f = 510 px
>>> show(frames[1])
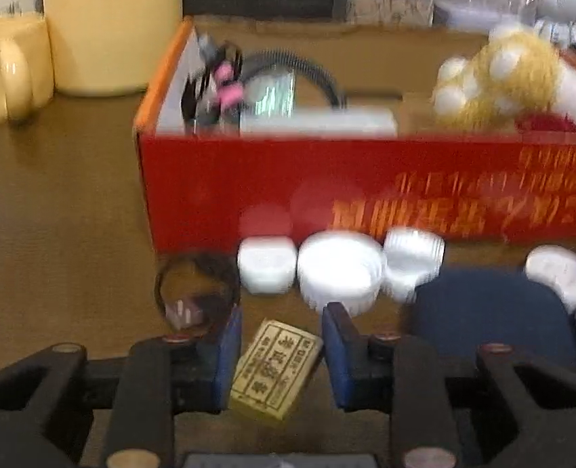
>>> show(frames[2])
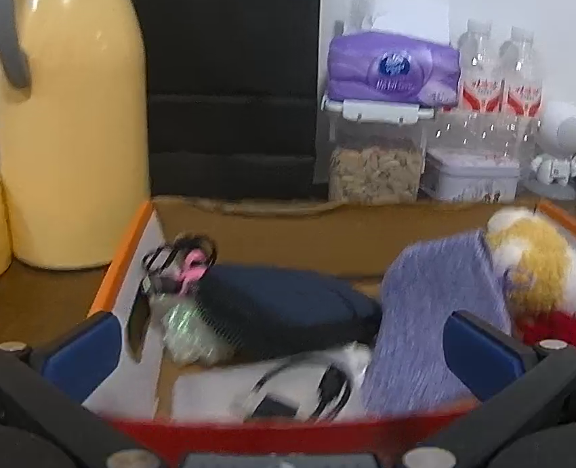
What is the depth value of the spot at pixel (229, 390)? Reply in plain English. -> Around 0.22 m.
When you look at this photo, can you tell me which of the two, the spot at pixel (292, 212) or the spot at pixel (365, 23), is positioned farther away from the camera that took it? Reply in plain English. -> It would be the spot at pixel (365, 23).
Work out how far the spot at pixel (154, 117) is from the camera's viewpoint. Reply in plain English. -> Estimated at 0.51 m.
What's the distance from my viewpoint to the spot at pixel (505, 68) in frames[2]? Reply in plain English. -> 0.60 m.
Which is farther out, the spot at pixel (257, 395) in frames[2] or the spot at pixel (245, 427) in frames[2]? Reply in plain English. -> I'd go with the spot at pixel (257, 395) in frames[2].
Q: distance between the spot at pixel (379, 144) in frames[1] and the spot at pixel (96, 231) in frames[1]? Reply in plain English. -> It comes to 0.16 m.
